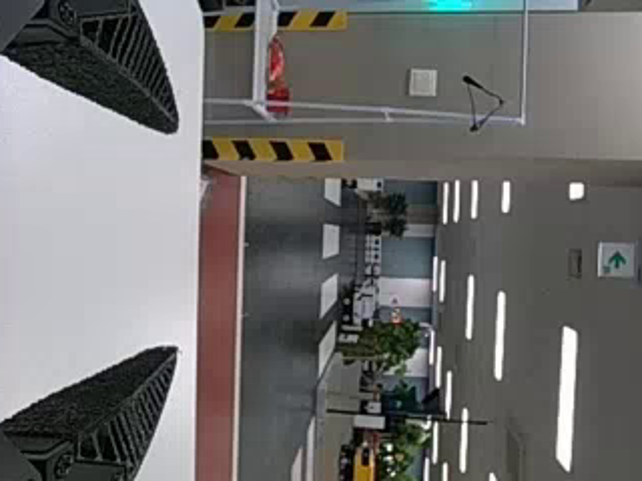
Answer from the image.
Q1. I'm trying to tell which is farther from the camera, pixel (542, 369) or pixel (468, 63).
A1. Pixel (542, 369).

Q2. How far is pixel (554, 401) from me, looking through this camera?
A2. 407cm.

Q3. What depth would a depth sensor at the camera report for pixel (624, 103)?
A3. Close to 186cm.

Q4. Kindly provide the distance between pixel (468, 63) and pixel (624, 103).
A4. Close to 73cm.

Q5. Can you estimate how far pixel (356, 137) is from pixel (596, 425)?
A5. Approximately 299cm.

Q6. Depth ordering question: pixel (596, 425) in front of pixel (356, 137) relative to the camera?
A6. Nope

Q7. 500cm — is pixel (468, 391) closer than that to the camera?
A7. Nope

